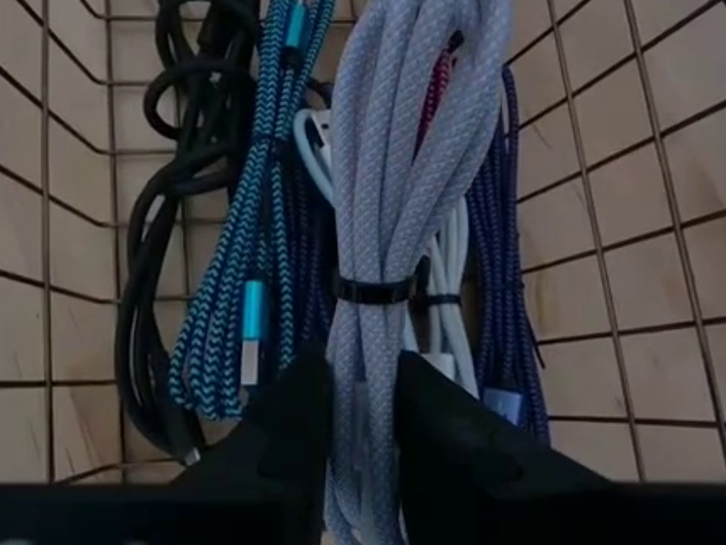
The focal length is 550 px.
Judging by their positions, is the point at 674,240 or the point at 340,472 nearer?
the point at 340,472

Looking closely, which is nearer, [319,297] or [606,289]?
[319,297]

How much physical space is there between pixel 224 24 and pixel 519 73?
13.3 cm

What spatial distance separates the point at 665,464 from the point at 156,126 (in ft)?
0.781

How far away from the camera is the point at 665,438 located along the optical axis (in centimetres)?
23.1

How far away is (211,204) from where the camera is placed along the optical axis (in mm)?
209

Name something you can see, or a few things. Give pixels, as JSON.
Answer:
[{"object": "silver-white cable", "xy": [387, 231]}]

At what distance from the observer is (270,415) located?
0.075 metres

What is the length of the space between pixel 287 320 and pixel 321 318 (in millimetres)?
11

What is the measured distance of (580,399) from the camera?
226 millimetres

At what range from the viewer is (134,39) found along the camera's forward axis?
0.219 metres

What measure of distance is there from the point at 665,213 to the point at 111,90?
0.242 meters

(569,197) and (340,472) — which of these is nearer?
(340,472)

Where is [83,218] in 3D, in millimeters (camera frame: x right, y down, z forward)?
(-105, -20, 198)

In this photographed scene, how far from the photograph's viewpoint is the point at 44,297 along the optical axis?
18.8 cm

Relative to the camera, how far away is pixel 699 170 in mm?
264

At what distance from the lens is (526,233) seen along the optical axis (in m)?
0.237

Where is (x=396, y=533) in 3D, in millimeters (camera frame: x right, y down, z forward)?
(5, 44, 93)
